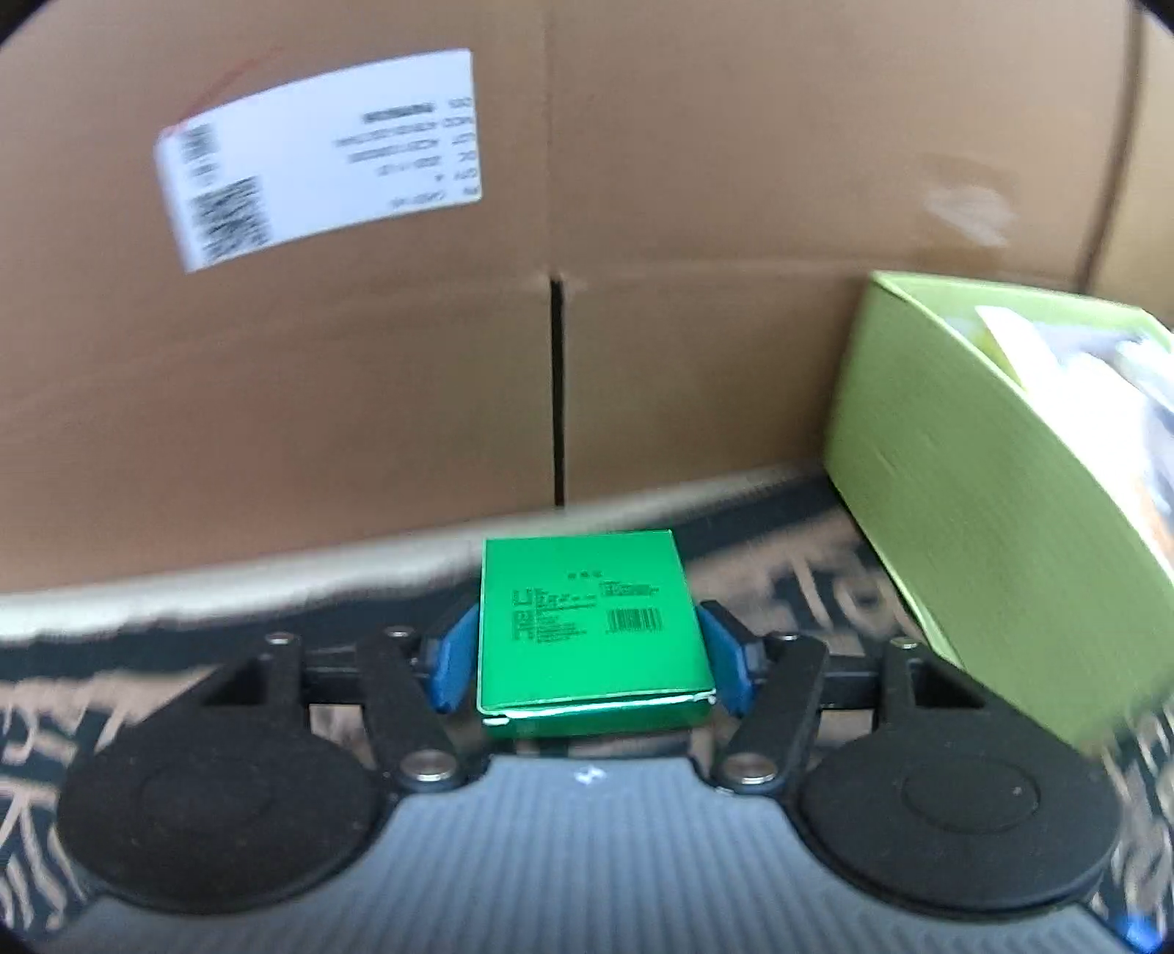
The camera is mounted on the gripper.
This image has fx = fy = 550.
The white label is placed, relative to the green box @ (x=593, y=643), to the left in this shot.
In image terms, the vertical direction the white label must move to reach the green box @ (x=593, y=643) is down.
